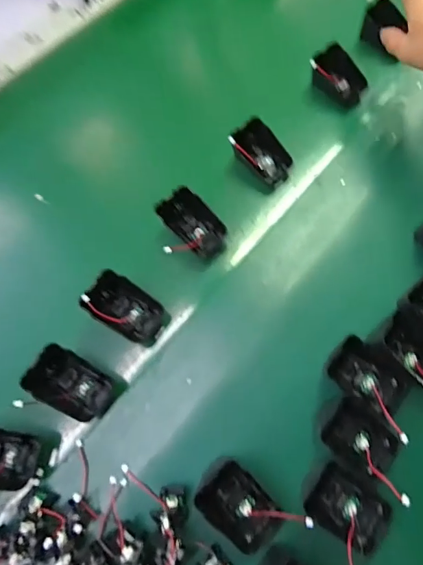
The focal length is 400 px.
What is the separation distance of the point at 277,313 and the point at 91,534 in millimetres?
256

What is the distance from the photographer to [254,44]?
30.73 inches

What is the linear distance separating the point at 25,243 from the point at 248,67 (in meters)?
0.546

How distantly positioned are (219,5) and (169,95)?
0.615ft

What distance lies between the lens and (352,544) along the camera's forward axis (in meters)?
0.300

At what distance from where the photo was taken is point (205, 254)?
0.417 m

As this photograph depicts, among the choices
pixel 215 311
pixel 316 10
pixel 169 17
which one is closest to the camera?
pixel 215 311

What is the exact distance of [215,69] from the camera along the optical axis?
30.50 inches

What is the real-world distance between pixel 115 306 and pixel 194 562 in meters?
0.221

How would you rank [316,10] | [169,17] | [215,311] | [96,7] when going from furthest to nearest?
[316,10] > [169,17] > [96,7] > [215,311]

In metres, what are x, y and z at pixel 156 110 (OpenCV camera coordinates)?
(-0.101, -0.323, 0.748)

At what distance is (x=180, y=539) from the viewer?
33.0 cm

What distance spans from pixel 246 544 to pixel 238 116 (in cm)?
76.7

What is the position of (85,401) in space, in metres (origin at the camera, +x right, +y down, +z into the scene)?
(-0.109, 0.103, 0.379)

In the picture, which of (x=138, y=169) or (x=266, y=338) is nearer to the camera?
(x=266, y=338)

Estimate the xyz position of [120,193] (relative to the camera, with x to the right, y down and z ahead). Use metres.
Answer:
(-0.166, -0.170, 0.770)

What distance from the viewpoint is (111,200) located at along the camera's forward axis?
0.762 m

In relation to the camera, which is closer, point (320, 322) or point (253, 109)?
point (320, 322)

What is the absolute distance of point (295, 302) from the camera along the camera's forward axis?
1.485 feet

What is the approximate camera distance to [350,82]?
0.454 metres

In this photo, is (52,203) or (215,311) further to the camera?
(52,203)

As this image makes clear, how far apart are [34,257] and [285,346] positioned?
0.493 metres

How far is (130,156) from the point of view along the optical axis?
29.51 inches
